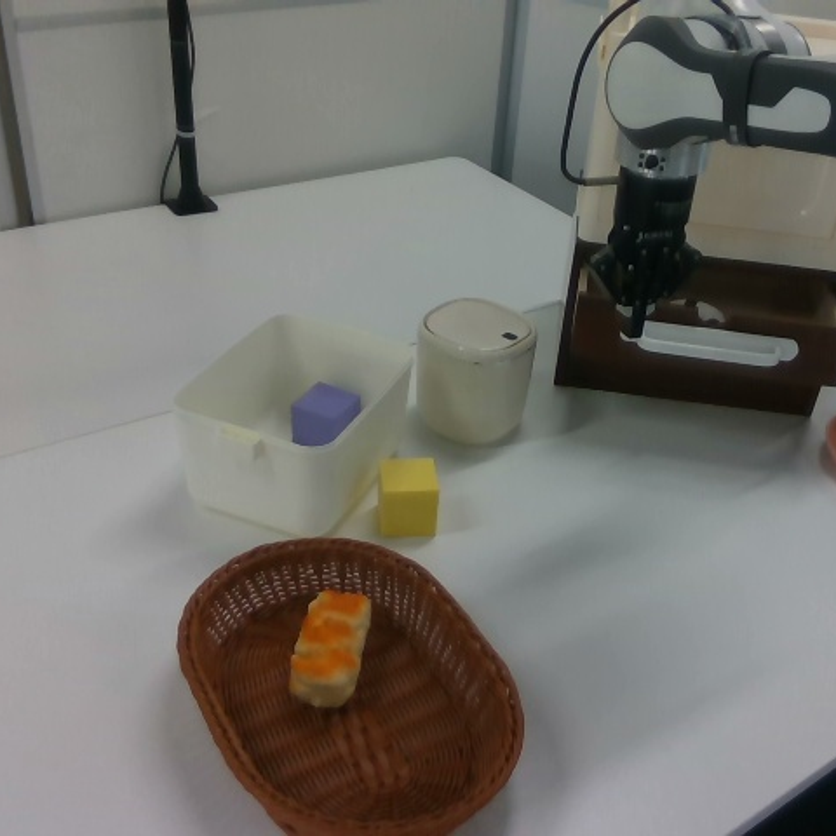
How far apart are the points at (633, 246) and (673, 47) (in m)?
0.256
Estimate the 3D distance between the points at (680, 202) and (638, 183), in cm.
4.4
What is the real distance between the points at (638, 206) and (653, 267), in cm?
7.9
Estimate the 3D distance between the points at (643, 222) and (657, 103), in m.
0.197
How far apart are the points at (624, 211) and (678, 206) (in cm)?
5.1
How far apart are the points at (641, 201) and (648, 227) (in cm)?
2.6
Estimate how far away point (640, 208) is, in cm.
100.3
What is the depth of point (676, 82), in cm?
80.4
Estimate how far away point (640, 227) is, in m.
1.012
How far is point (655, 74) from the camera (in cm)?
81.4
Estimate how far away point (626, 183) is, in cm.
101.3
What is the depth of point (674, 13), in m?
0.908
